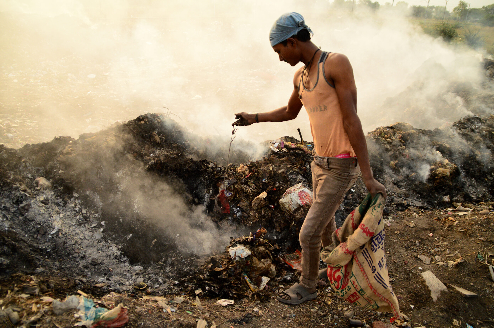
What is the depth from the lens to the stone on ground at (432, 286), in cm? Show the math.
Edges: (422, 272), (436, 300)
Real size across the line of sight ≈ 30.6 cm
Apparent size = √((436 − 422)² + (300 − 272)²) = 31 px
Focal length ≈ 240 px
Distance = focal length × real size ÷ apparent size = 240 × 30.6 ÷ 31 = 236.9 cm
